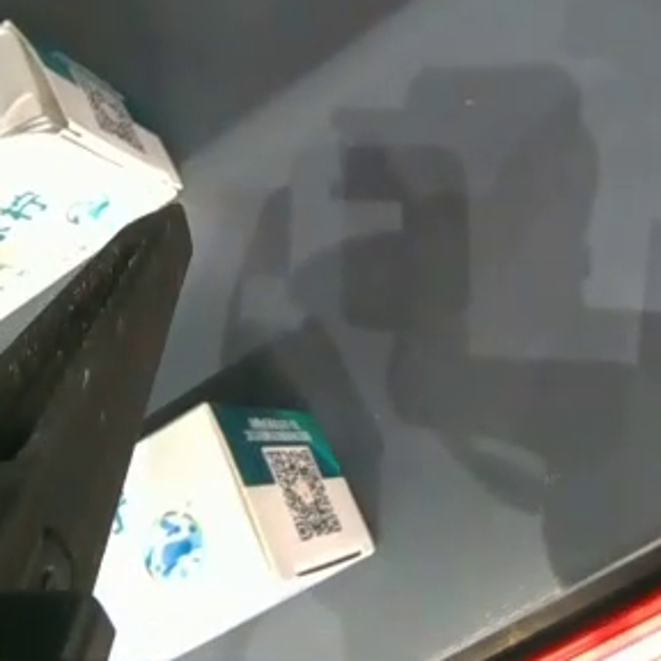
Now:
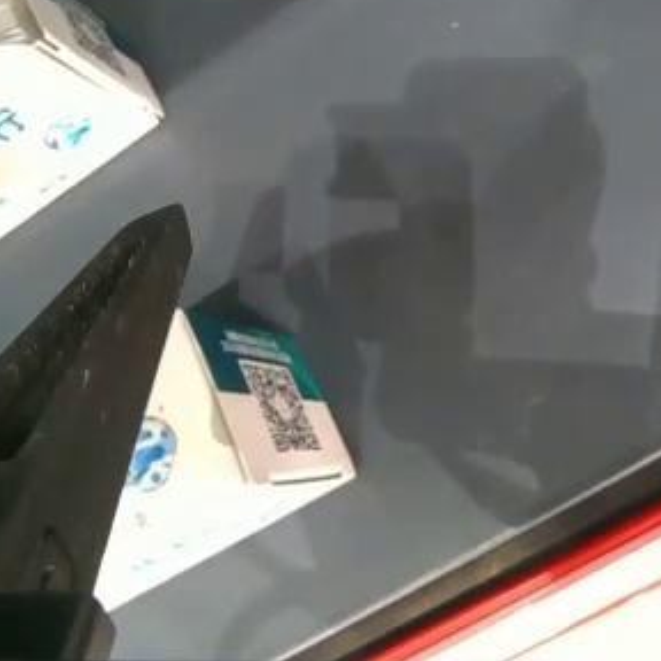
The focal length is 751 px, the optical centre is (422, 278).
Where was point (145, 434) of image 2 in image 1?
[173, 525]
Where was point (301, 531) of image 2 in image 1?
[321, 604]
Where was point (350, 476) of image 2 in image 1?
[369, 551]
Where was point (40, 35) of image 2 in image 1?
[64, 124]
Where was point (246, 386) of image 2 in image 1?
[270, 476]
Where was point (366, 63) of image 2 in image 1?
[381, 138]
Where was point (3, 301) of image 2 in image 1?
hidden
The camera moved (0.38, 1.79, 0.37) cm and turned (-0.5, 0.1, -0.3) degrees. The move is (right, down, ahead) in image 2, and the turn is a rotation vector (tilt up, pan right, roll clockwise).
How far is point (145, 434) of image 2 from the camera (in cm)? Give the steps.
Same point in image 1: (173, 525)
Lens distortion: small
With the camera's turn undone = (173, 525) rotated by (0.5, -0.1, 0.3) degrees = (171, 517)
Disparity in y = 517 - 434 = 83 px
Pixels from centre = 517 - 278 = 239 px
Depth = (focal length × move down - pixels from centre × move ahead) / disparity = (751 × 1.79 - 239 × 0.37) / 83 = (1344.29 - 88.43) / 83 = 1255.86 / 83 = 15.1 cm
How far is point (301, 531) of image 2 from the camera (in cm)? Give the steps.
Same point in image 1: (321, 604)
Lens distortion: small
With the camera's turn undone = (321, 604) rotated by (0.5, -0.1, 0.3) degrees = (318, 596)
Disparity in y = 596 - 531 = 65 px
Pixels from centre = 596 - 278 = 318 px
Depth = (focal length × move down - pixels from centre × move ahead) / disparity = (751 × 1.79 - 318 × 0.37) / 65 = (1344.29 - 117.66) / 65 = 1226.63 / 65 = 18.9 cm
